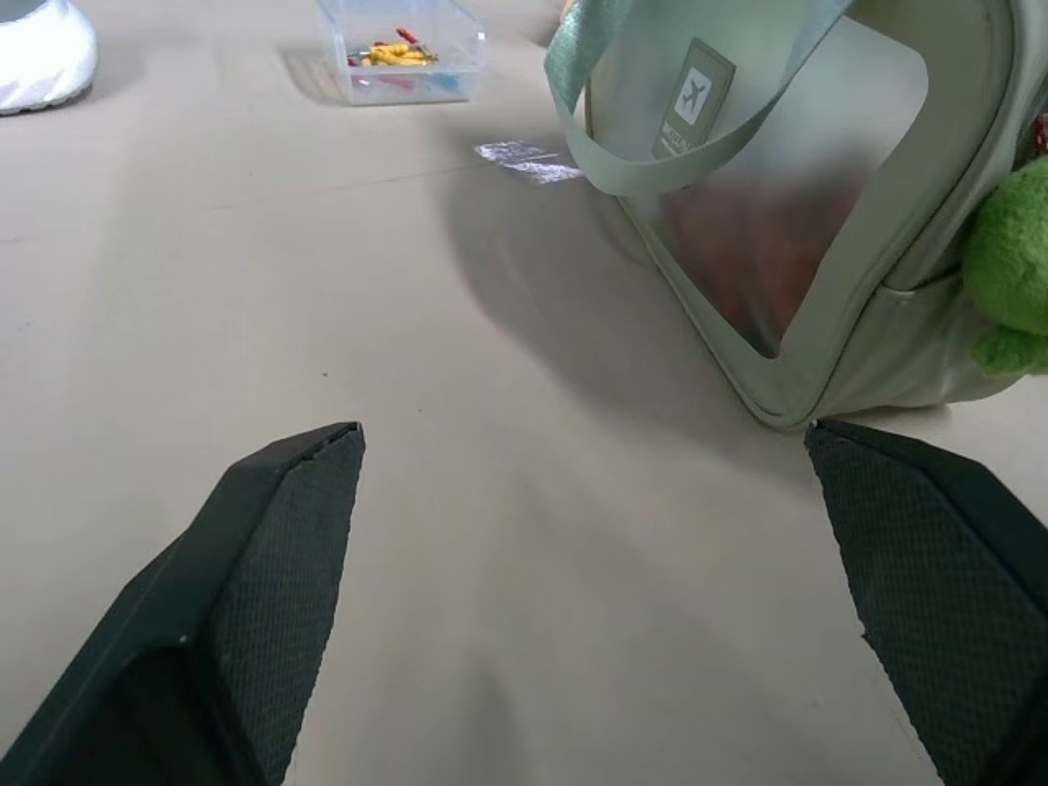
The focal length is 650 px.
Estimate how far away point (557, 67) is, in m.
0.271
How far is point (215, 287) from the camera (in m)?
0.252
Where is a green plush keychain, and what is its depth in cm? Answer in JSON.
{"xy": [1012, 271], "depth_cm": 16.0}
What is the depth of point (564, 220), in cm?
33.2
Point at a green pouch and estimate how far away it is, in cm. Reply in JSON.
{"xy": [821, 246], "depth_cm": 19.6}
